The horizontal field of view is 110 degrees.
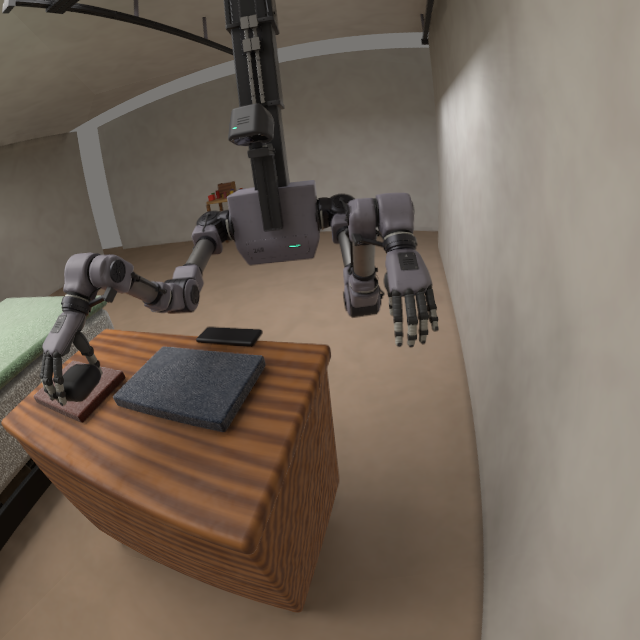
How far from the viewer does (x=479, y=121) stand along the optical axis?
4.298 ft

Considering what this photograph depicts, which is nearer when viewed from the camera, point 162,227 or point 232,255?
point 232,255

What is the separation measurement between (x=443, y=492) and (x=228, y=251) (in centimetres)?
439.8

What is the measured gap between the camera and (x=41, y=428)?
2.124 feet

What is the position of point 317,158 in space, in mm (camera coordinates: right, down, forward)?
(-38, -2430, 4612)

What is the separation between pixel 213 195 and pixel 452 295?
3704 millimetres

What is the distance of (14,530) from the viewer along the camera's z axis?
874mm

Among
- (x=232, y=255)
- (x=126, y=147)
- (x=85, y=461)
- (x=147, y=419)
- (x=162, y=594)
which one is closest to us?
(x=85, y=461)

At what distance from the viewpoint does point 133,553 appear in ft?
3.35

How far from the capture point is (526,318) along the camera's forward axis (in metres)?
0.90

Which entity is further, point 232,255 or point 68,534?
point 232,255

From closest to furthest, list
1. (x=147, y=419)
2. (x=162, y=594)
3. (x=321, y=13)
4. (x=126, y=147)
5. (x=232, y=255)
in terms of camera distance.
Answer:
(x=147, y=419) → (x=162, y=594) → (x=321, y=13) → (x=232, y=255) → (x=126, y=147)

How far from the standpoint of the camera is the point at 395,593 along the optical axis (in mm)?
873

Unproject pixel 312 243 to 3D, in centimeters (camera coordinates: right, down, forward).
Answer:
(-2.5, -25.1, 107.3)

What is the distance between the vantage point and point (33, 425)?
65.5 centimetres

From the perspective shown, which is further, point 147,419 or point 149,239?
point 149,239

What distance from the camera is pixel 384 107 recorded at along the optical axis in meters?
4.00

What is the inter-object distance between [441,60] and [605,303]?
9.376 feet

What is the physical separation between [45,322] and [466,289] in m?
2.58

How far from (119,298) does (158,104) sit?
3.73m

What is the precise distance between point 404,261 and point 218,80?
5543 millimetres

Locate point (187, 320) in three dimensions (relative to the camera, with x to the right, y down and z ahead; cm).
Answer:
(-121.8, 0.5, 289.9)

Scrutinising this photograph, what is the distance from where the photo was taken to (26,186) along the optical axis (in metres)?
3.61
